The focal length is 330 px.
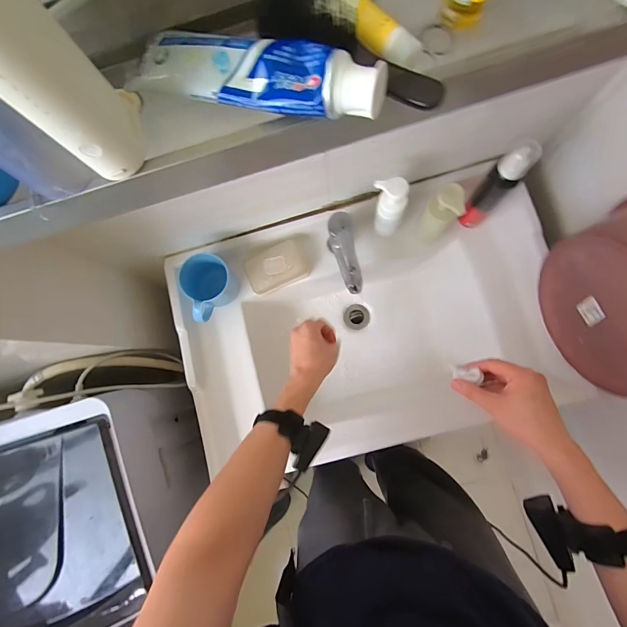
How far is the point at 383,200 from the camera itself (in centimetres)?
55.5

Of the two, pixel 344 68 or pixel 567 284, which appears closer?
pixel 344 68

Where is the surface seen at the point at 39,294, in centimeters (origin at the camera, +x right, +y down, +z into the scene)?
(-39.0, -2.7, 47.6)

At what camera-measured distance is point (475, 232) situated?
0.650 meters

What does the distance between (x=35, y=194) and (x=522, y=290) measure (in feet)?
2.311

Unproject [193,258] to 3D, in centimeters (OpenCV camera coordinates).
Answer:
(-21.1, -9.6, 58.6)

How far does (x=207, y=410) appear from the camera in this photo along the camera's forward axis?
638mm

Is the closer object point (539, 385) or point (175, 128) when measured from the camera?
point (175, 128)

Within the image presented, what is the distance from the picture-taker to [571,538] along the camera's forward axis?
0.358m

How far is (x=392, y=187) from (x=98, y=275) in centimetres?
50.9

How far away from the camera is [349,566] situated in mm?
432

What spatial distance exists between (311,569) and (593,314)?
53.6cm

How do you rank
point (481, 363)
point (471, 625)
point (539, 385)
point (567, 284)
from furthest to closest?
1. point (567, 284)
2. point (481, 363)
3. point (539, 385)
4. point (471, 625)

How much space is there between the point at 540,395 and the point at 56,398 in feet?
2.520

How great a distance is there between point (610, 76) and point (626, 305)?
12.82 inches

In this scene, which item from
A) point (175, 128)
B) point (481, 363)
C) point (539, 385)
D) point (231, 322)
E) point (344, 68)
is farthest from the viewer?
point (231, 322)

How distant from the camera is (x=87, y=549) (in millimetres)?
488

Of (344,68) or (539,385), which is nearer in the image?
(344,68)

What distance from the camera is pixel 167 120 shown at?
0.875ft

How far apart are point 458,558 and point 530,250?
0.510m

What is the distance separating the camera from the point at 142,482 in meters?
0.533

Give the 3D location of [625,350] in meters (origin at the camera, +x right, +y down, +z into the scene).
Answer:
(0.424, 0.050, 0.453)

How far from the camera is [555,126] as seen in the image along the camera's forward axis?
0.601 m
